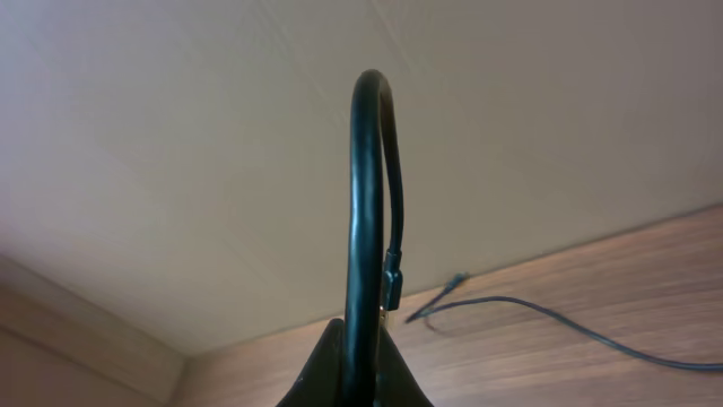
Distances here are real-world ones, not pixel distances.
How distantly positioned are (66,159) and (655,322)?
796 millimetres

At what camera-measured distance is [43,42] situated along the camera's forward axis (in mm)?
412

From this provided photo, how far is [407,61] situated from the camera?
0.381 m

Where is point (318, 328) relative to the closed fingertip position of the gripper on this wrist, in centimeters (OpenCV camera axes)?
(-7.8, 21.3, 62.8)

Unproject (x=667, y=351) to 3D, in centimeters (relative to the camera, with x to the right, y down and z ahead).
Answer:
(33.1, 15.9, 38.8)

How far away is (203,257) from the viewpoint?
64.4 cm

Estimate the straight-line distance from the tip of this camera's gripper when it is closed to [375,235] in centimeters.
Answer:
4.0

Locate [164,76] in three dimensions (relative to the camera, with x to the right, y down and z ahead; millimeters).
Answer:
(-225, -147, 423)

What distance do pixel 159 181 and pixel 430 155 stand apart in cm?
39.0

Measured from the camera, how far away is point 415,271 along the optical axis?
0.607 m

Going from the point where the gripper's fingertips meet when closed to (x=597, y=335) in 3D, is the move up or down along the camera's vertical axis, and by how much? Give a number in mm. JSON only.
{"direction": "down", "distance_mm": 124}

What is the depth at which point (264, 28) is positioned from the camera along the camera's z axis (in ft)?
1.230

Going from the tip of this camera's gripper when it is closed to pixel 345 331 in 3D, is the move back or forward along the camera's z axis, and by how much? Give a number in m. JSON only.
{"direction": "back", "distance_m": 0.026}

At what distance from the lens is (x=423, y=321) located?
59.4 centimetres

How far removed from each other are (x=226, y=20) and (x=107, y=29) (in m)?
0.138

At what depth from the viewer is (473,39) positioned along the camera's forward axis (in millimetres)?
359

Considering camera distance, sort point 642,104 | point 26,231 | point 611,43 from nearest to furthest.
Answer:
point 611,43, point 642,104, point 26,231

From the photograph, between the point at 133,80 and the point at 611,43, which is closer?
the point at 611,43

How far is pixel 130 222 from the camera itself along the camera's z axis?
1.975 feet

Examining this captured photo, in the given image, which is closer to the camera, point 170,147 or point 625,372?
point 625,372

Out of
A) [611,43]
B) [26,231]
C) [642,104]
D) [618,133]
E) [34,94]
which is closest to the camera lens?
[611,43]

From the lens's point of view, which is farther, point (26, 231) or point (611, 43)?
point (26, 231)

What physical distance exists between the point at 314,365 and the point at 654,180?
530 mm

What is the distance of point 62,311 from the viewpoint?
2.455 feet

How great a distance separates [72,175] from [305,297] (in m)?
0.424

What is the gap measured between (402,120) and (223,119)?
221 mm

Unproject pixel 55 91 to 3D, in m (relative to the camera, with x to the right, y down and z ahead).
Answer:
(-0.376, -0.139, 0.451)
